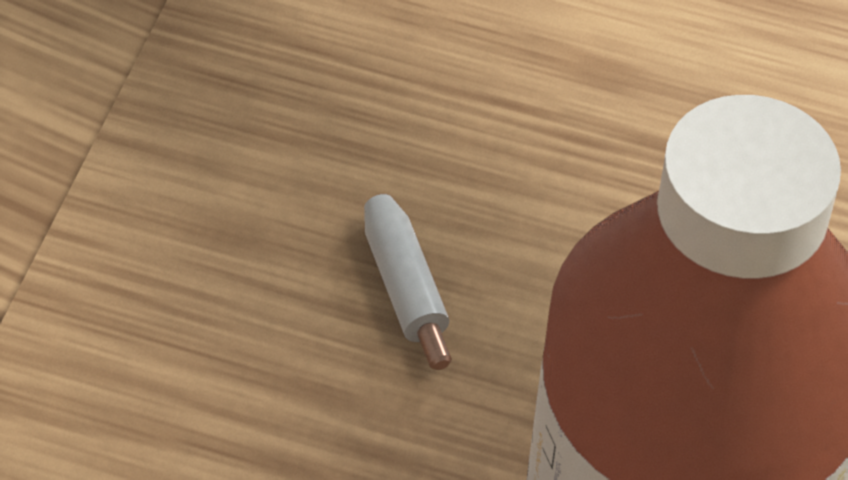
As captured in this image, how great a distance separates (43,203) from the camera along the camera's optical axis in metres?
0.643

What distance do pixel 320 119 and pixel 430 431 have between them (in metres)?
0.095

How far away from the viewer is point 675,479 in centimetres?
47.8

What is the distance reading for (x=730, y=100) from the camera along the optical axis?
1.507 ft

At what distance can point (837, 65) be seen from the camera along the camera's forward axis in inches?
26.63

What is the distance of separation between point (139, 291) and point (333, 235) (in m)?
0.049

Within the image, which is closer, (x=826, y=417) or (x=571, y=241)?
(x=826, y=417)

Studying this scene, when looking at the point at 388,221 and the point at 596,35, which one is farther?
the point at 596,35

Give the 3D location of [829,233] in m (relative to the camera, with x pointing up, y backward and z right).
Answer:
(0.001, -0.476, 0.073)

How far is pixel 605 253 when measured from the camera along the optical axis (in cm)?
48.1

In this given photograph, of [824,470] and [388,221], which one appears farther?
[388,221]

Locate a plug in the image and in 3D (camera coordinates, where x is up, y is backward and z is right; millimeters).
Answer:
(407,278), at (-9, -618, -4)

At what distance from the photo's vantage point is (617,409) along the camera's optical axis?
0.475 m

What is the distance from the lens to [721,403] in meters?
0.467

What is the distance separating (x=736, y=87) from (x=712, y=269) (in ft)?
0.734

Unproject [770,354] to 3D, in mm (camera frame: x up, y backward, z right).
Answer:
(-20, -464, 61)

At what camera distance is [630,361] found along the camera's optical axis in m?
0.471

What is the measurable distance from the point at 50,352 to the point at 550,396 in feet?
0.535
